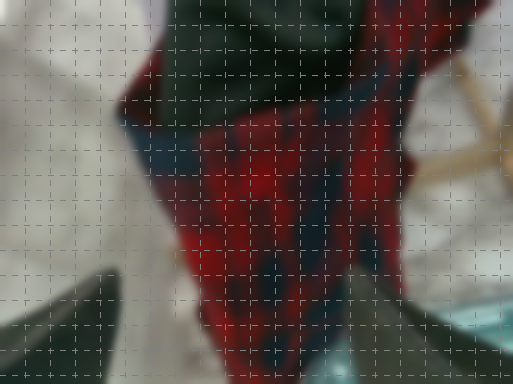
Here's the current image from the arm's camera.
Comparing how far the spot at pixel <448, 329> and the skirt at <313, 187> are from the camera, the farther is the skirt at <313, 187>.
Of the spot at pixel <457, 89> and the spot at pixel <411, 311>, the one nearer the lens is the spot at pixel <411, 311>.
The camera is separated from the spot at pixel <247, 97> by 180 mm.
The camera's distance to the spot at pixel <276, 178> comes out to 196 mm.
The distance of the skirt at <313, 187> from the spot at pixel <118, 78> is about 243 mm.
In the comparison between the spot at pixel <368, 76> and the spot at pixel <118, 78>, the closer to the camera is the spot at pixel <368, 76>.
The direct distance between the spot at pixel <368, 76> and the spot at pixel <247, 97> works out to 50 mm.
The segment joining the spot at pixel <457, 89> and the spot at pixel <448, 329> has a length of 603 mm.
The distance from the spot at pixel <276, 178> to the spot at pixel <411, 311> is 96 mm.
